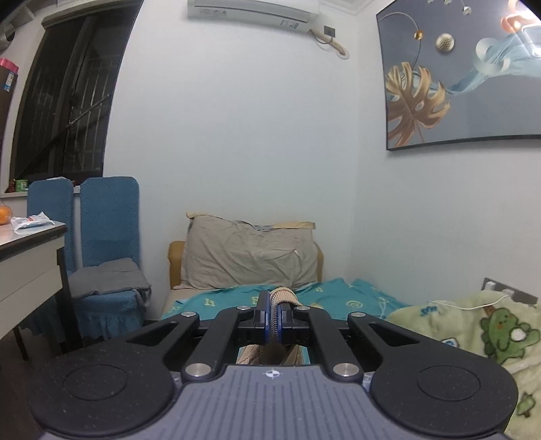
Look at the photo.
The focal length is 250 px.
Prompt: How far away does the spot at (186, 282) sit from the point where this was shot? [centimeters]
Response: Roughly 113.3 cm.

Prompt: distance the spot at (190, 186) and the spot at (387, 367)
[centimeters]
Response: approx 134.0 cm

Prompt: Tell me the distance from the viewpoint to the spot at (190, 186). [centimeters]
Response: Maybe 127.5 cm.

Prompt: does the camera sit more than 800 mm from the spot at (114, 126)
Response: Yes.

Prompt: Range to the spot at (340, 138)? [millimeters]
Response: Roughly 1429 mm from the viewpoint.

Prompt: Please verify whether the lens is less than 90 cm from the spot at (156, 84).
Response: No.

